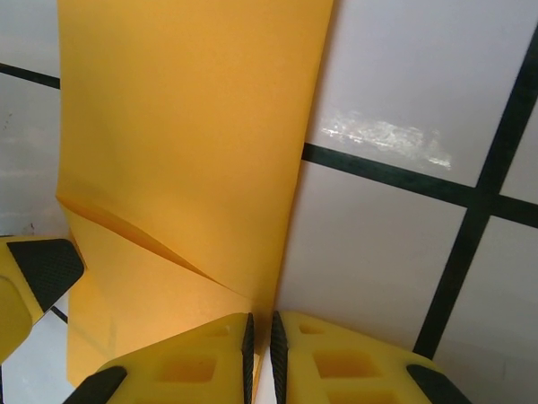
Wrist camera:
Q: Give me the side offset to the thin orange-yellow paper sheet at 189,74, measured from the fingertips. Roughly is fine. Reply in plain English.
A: Should be 20 mm left.
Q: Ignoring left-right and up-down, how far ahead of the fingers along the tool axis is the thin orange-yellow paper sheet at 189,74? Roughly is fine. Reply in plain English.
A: Around 31 mm to go.
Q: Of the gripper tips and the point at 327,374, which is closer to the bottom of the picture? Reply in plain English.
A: The point at 327,374 is closer to the bottom edge than the gripper tips.
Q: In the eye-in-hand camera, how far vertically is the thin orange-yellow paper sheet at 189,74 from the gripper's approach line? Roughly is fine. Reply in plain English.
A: Looks like 60 mm up.
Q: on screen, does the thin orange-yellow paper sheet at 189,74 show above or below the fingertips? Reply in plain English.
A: The thin orange-yellow paper sheet at 189,74 appears above the fingertips in the photo.
